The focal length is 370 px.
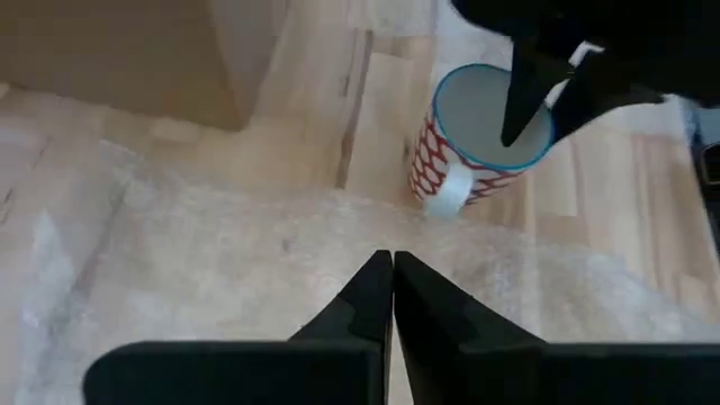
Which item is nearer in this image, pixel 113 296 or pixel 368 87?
pixel 113 296

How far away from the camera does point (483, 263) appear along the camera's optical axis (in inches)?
12.18

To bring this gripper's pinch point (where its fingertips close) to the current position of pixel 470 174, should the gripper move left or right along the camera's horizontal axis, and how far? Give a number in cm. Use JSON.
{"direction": "right", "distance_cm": 6.1}

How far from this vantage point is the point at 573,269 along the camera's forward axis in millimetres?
320

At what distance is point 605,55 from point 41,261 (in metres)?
0.402

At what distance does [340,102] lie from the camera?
349mm

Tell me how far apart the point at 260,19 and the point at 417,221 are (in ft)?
0.692

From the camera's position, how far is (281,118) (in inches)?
13.09

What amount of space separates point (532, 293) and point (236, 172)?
10.62 inches

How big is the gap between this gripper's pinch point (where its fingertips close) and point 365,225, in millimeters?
197

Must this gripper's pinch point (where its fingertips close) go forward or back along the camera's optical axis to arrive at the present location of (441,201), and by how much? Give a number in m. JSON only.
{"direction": "forward", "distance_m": 0.160}

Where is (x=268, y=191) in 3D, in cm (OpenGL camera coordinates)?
(-7.9, 1.2, -30.4)

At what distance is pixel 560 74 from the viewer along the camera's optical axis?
222mm

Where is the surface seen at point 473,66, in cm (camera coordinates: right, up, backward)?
(7.3, 9.3, -24.2)

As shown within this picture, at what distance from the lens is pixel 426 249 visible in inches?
12.10

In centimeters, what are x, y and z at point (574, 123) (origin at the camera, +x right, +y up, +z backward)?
(14.0, 5.5, -24.0)

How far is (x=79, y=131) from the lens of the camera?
299 mm

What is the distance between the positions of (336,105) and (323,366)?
334 millimetres

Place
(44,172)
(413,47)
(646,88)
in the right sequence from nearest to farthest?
(646,88) < (44,172) < (413,47)

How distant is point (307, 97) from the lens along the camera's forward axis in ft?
1.135

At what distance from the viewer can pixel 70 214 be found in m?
0.273

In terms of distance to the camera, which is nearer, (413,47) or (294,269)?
(294,269)

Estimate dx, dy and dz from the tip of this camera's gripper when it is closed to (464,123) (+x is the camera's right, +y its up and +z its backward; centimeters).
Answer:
(5.5, 7.2, -12.5)

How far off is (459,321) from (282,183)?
0.858 ft

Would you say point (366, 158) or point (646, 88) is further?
point (366, 158)

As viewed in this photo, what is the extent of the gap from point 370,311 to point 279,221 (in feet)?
0.784

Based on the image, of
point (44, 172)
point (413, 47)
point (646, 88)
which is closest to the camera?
point (646, 88)
